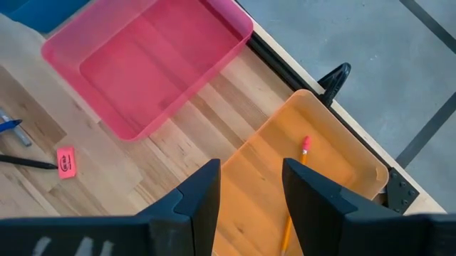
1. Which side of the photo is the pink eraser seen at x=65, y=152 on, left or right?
left
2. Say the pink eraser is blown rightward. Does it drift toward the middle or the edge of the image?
the middle
